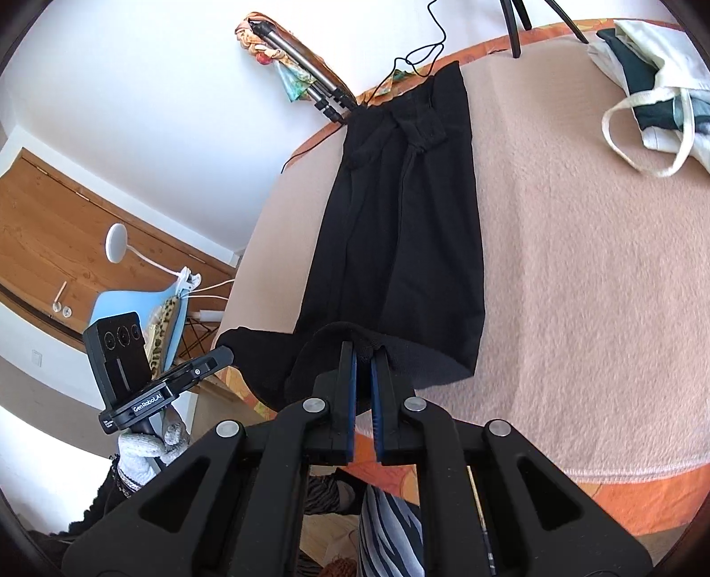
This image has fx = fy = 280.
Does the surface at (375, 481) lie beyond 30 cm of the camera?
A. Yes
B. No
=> B. No
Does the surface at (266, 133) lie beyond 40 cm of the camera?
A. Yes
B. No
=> A. Yes
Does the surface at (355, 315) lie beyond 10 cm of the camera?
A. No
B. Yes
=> B. Yes
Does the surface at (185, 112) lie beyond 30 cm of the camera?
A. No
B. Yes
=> B. Yes
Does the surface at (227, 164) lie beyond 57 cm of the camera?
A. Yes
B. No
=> A. Yes
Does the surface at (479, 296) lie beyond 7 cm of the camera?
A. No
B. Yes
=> B. Yes
